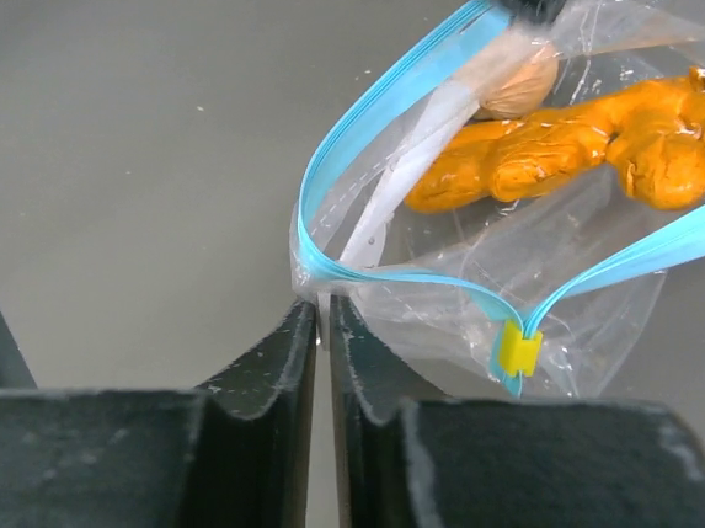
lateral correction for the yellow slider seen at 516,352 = Right by 5.5 centimeters
